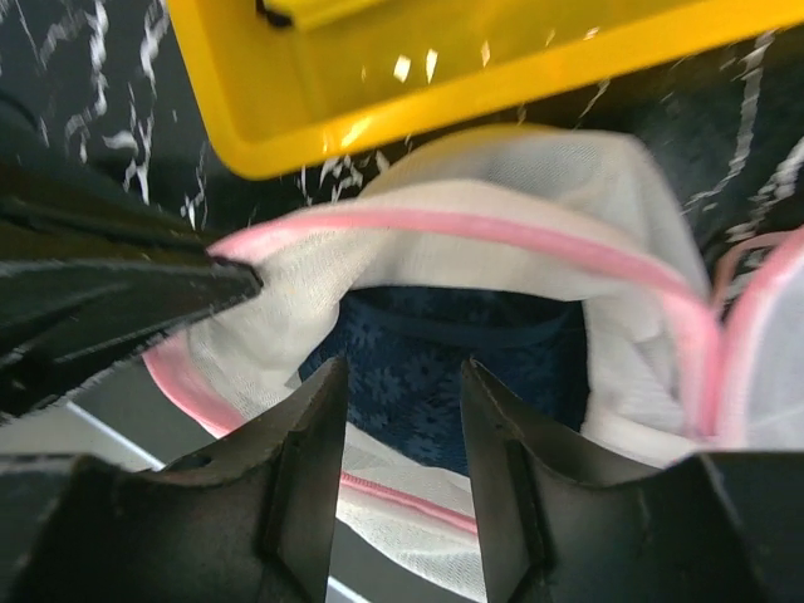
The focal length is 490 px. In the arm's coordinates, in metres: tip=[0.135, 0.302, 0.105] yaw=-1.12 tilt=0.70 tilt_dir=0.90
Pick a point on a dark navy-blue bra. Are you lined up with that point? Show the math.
Dark navy-blue bra: pixel (432, 363)
Spot straight below the gripper: (423, 348)
Offset right in the picture ≈ 0.003 m
Offset up in the picture ≈ -0.005 m
Picture right, in the arm's axes = (cos(yaw), sin(yaw)) = (cos(-1.12), sin(-1.12)) = (0.436, -0.900)
Picture up, in the arm's axes = (-sin(yaw), cos(yaw)) = (0.900, 0.436)
Move = offset right × picture right + offset up × picture up = 0.003 × (0.436, -0.900) + (-0.005) × (0.900, 0.436) = (-0.003, -0.005) m
Goal = tip + move = (0.135, 0.302) + (-0.003, -0.005) = (0.132, 0.297) m
Distance to move = √((-0.003)² + (-0.005)²) = 0.006 m
Lined up (within 0.02 m)? 0.006 < 0.02, so yes
